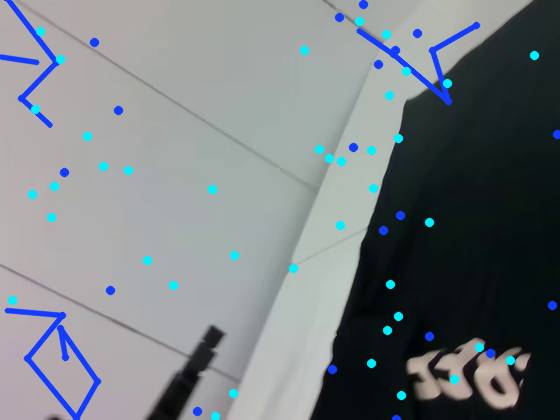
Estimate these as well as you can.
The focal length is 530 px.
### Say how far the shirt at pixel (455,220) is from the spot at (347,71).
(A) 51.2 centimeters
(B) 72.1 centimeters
B

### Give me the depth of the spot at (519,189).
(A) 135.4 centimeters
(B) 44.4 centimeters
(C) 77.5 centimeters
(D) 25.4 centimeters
B

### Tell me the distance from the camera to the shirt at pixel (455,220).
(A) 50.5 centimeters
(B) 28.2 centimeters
A

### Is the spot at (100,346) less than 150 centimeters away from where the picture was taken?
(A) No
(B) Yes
B

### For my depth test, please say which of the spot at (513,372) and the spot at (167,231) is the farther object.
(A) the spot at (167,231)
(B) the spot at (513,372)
A

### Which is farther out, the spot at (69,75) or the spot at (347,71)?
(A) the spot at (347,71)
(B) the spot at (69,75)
A

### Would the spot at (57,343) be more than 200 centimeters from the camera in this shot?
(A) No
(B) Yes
A

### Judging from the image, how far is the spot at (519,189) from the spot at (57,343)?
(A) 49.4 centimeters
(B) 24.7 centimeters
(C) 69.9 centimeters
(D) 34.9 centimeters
C

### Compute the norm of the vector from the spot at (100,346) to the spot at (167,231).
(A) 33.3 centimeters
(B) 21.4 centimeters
B

